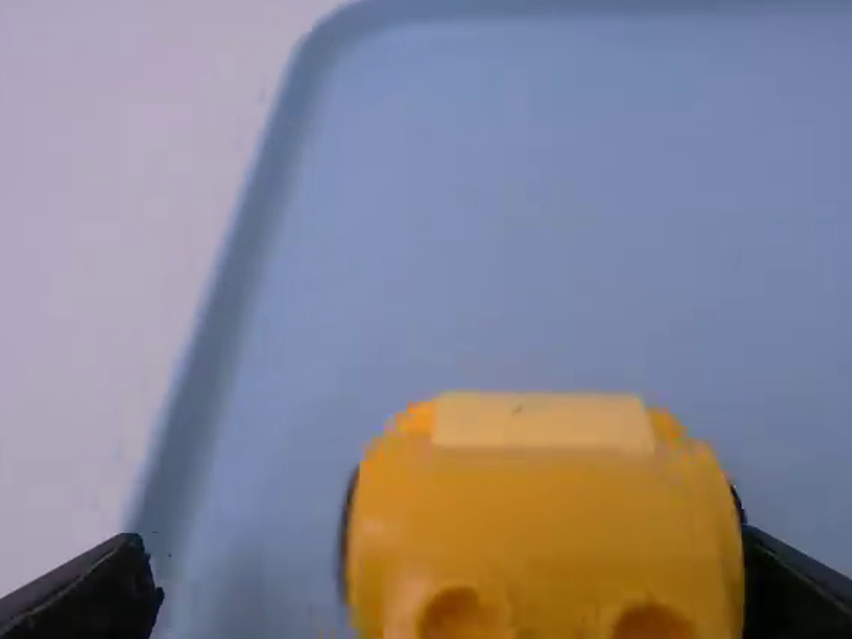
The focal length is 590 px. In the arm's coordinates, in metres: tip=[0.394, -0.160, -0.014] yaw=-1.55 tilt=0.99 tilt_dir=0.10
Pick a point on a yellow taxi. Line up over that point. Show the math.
Yellow taxi: at (542, 535)
Spot straight below the gripper: (437, 563)
Offset right in the image: about 0.016 m
Offset up in the image: about -0.001 m
Image right, in the arm's axes = (cos(yaw), sin(yaw)) = (cos(-1.55), sin(-1.55)) = (0.021, -1.000)
Image up, in the arm's axes = (-sin(yaw), cos(yaw)) = (1.000, 0.021)
Move = offset right * image right + offset up * image up = 0.016 * (0.021, -1.000) + (-0.001) * (1.000, 0.021) = (-0.001, -0.016) m
New position = tip + move = (0.394, -0.160) + (-0.001, -0.016) = (0.393, -0.176) m
Distance to move = sqrt((-0.001)^2 + (-0.016)^2) = 0.016 m
Lined up already (within 0.02 m)? 0.016 < 0.02, so yes
